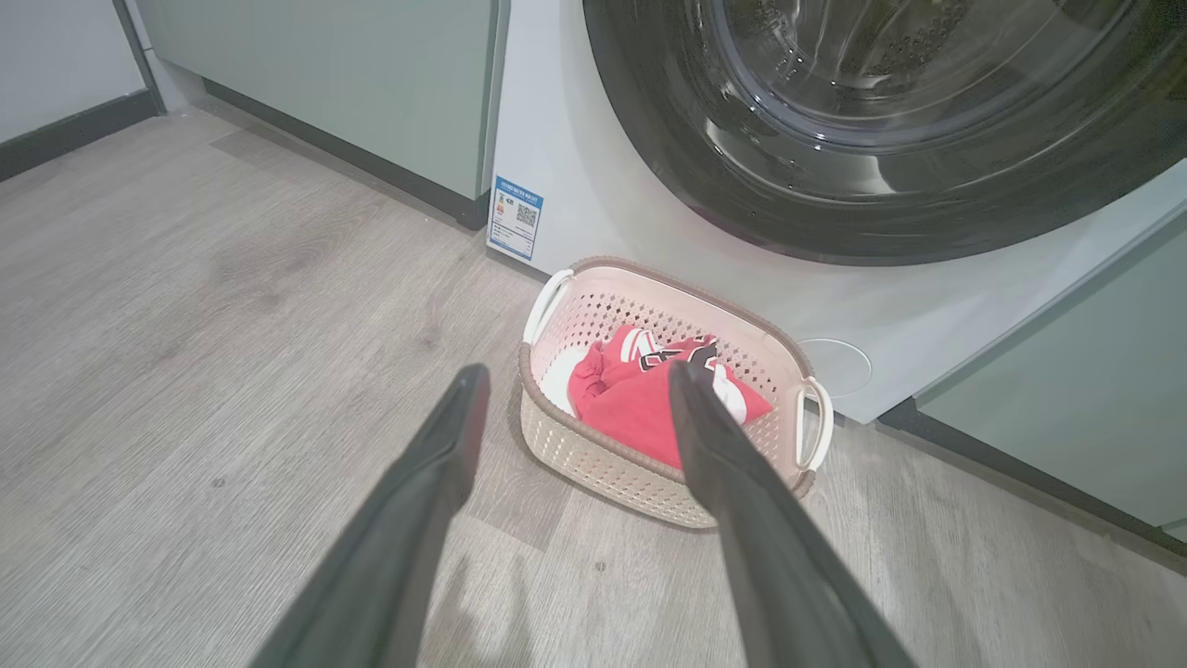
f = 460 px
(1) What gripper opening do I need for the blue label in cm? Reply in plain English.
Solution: A gripper closing on the blue label needs an opening of about 7 cm.
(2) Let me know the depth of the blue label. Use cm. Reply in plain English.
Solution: The depth of the blue label is 62 cm.
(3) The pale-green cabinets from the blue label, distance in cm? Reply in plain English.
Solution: The straight-line distance between the pale-green cabinets and the blue label is 24 cm.
